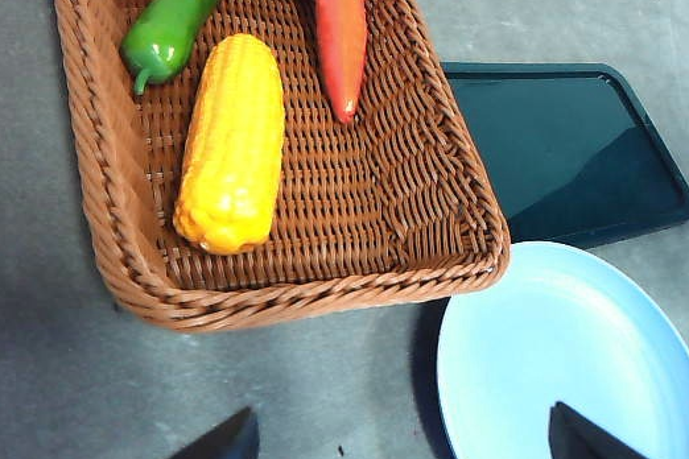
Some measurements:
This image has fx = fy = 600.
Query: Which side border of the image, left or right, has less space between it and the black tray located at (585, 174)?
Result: right
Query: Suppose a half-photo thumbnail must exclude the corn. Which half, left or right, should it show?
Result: right
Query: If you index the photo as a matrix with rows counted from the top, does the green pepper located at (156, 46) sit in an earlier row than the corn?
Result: yes
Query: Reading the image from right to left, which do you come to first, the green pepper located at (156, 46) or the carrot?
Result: the carrot
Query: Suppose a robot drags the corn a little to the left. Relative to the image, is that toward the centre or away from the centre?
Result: away from the centre
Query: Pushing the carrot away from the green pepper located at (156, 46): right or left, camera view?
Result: right
